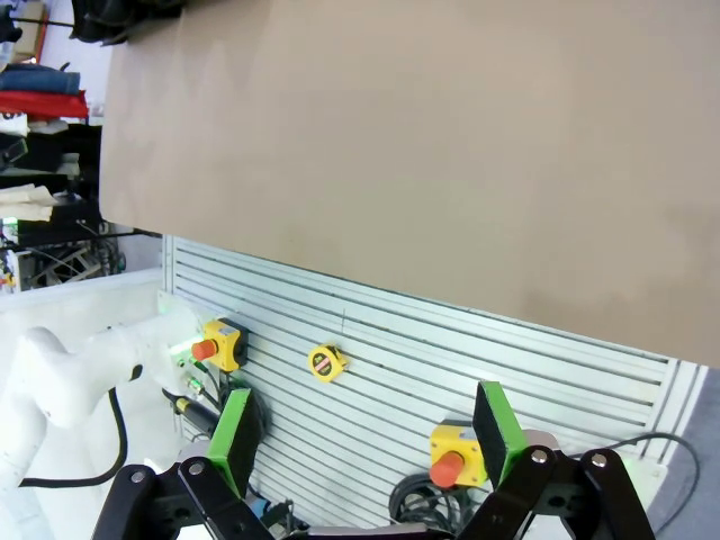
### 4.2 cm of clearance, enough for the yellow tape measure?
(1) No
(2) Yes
(1) No

